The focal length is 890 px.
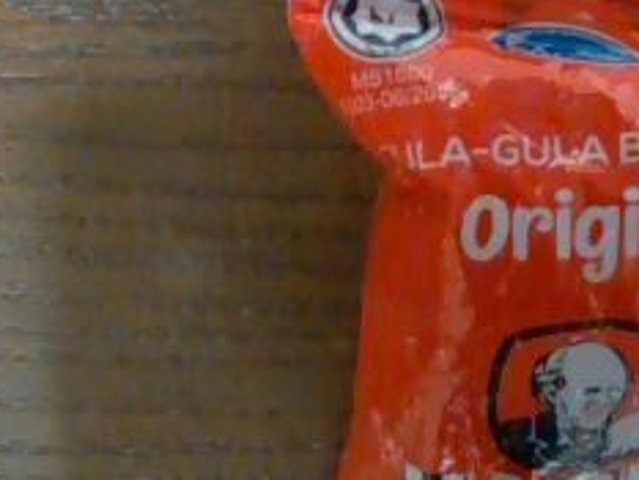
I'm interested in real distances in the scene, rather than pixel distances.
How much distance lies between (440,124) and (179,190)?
3.4 cm

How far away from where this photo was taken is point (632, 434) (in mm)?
77

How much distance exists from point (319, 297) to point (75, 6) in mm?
40

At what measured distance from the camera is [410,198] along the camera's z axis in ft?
0.275

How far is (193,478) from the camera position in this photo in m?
0.104

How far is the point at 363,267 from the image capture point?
101 mm

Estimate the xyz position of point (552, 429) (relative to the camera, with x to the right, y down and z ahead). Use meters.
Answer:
(0.021, 0.017, 0.079)

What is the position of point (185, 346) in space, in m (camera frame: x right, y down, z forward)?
(-0.015, 0.012, 0.103)

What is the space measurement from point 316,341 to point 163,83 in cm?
3.3

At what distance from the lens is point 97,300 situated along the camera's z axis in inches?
4.02

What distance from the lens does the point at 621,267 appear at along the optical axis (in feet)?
0.245

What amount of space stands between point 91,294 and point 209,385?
0.053ft

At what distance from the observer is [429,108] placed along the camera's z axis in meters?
0.080

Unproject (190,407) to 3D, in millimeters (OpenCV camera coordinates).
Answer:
(-14, 19, 103)

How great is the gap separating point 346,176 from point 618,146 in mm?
34

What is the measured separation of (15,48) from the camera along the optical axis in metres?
0.100

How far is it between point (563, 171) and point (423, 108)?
0.045 feet

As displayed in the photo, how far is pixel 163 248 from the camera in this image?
102 millimetres
